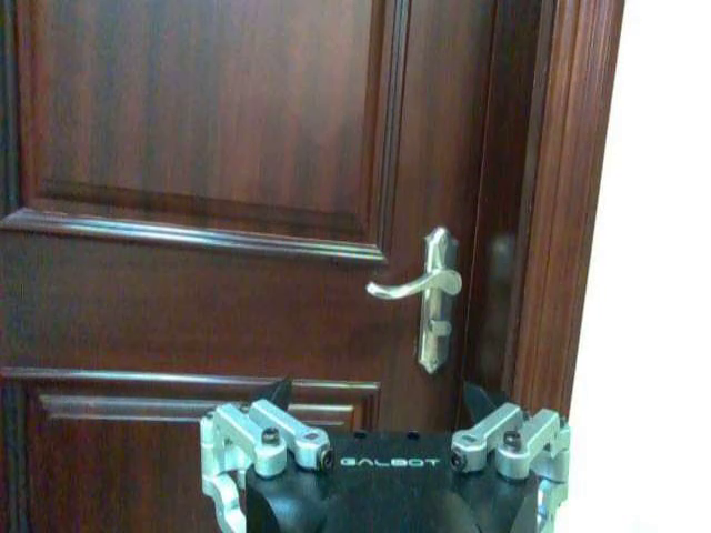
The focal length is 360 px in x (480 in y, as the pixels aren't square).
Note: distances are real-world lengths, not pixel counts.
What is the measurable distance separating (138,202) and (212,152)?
0.095 metres

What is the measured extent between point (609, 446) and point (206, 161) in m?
0.538

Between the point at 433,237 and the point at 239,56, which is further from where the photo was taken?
the point at 433,237

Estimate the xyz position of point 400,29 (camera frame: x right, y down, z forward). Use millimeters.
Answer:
(48, -219, 434)

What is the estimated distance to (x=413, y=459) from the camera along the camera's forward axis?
0.419 ft

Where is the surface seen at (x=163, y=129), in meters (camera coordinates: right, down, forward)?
(-0.223, -0.121, 0.406)

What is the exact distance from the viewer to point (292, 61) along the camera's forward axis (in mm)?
420

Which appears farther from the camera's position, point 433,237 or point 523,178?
point 433,237

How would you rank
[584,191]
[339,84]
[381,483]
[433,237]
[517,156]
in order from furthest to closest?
[433,237] > [339,84] > [517,156] > [584,191] > [381,483]

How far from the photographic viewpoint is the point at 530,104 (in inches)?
15.06

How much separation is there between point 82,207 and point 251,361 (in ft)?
0.752

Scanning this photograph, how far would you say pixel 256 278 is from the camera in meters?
0.437

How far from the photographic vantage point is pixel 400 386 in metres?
0.479

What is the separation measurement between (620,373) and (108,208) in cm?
60.9

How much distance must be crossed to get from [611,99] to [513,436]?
0.350 m

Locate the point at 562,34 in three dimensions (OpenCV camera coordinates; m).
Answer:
(0.201, -0.176, 0.356)

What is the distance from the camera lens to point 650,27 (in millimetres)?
383

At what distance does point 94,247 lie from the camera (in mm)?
407

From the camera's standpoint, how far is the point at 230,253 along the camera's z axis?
16.91 inches

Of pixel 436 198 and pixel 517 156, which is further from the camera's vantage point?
pixel 436 198

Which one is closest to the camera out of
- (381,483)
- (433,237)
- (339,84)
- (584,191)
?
(381,483)

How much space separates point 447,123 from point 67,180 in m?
0.443

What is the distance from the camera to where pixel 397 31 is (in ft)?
1.423
